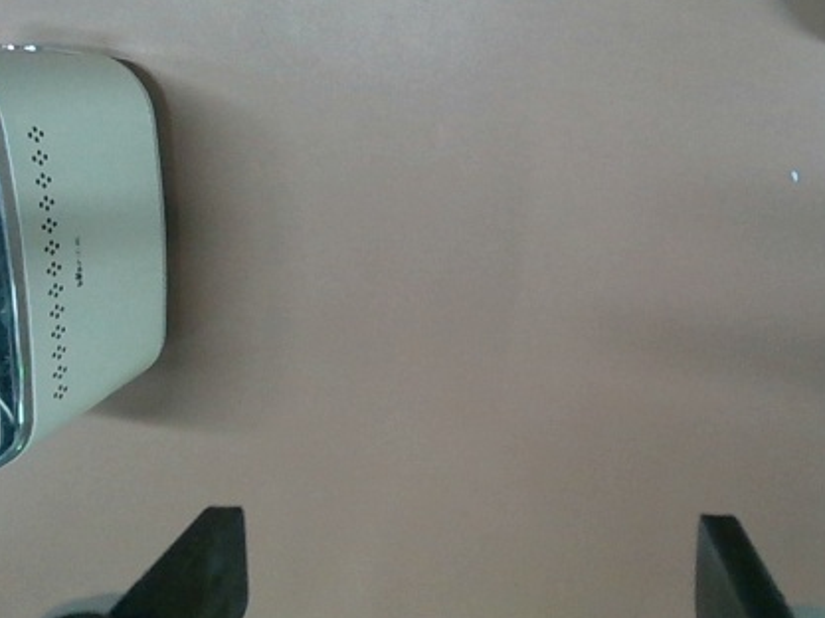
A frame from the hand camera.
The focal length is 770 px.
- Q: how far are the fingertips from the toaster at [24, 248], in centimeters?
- It measures 39.1 centimeters.
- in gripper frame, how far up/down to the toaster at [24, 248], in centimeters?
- Move 4.8 centimeters up.
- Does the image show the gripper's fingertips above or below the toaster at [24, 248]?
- The gripper's fingertips appear below the toaster at [24, 248] in the image.
